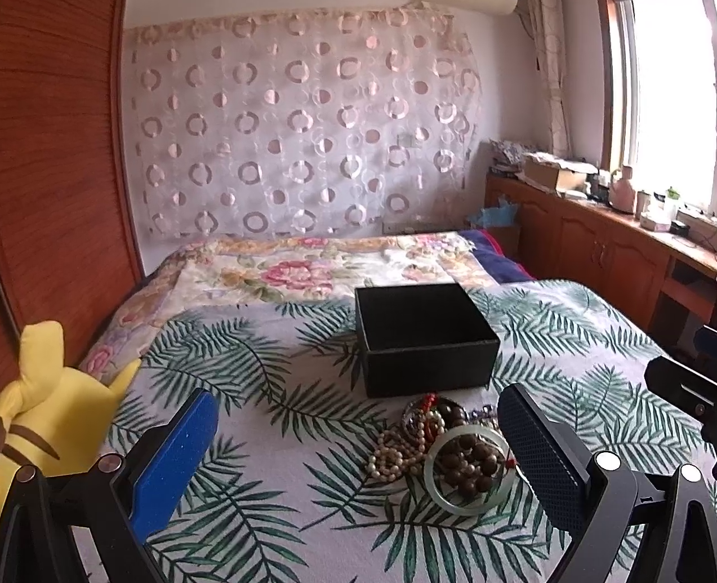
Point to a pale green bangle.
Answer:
(471, 466)

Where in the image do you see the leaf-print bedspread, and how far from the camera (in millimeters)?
(274,506), 214 millimeters

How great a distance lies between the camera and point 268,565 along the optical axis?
0.17m

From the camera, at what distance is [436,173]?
2165mm

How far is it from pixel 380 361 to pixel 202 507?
0.19m

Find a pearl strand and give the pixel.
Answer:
(392, 452)

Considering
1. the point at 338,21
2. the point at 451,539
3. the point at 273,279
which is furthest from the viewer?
the point at 338,21

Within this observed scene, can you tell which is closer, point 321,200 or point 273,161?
point 273,161

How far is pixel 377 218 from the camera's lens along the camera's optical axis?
2265mm

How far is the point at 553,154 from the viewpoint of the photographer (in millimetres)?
1832

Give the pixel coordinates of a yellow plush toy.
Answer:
(43, 415)

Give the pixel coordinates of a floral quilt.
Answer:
(314, 269)

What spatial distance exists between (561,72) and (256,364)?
241.4 centimetres

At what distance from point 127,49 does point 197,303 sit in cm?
192.3

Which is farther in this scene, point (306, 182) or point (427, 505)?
point (306, 182)

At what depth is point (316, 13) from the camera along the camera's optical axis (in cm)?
160.9

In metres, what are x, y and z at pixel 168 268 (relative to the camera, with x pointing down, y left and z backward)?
(-0.090, 0.760, -1.236)

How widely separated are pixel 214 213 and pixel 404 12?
1.80 meters

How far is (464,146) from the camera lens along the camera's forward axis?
2.11m

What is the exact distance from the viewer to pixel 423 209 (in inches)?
88.91

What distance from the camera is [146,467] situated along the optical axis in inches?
2.52

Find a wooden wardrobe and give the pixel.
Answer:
[49, 134]

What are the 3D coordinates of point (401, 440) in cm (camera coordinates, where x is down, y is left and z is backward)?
(12.5, -3.6, -27.1)
